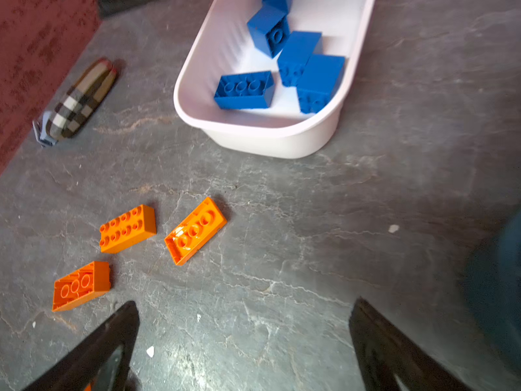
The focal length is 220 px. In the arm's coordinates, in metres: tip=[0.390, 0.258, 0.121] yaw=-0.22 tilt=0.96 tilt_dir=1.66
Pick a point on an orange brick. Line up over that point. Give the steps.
Orange brick: pixel (204, 222)
Where the gripper would land: (288, 306)
Offset right in the picture ≈ -0.077 m
Offset up in the picture ≈ 0.074 m
Picture right, in the arm's axes = (cos(yaw), sin(yaw)) = (cos(-0.22), sin(-0.22)) = (0.976, -0.218)
Picture up, in the arm's axes = (-sin(yaw), cos(yaw)) = (0.218, 0.976)
Move = offset right × picture right + offset up × picture up = -0.077 × (0.976, -0.218) + 0.074 × (0.218, 0.976) = (-0.059, 0.089) m
Target = tip + move = (0.390, 0.258) + (-0.059, 0.089) = (0.331, 0.347) m
Distance to move = √((-0.059)² + 0.089²) = 0.107 m
Lined up before the move (within 0.02 m)? 0.107 ≥ 0.02, so no
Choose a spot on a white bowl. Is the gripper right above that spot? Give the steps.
White bowl: pixel (278, 132)
Where the gripper would land: (288, 306)
Offset right in the picture ≈ 0.019 m, ignoring height (the point only appears left of the landing spot because of the viewpoint)
Offset up in the picture ≈ 0.110 m
Picture right, in the arm's axes = (cos(yaw), sin(yaw)) = (cos(-0.22), sin(-0.22)) = (0.976, -0.218)
Picture up, in the arm's axes = (-sin(yaw), cos(yaw)) = (0.218, 0.976)
Move = offset right × picture right + offset up × picture up = 0.019 × (0.976, -0.218) + 0.110 × (0.218, 0.976) = (0.043, 0.103) m
Target = tip + move = (0.390, 0.258) + (0.043, 0.103) = (0.433, 0.361) m
Distance to move = √(0.043² + 0.103²) = 0.112 m
Lined up (within 0.02 m)? 0.112 ≥ 0.02, so no
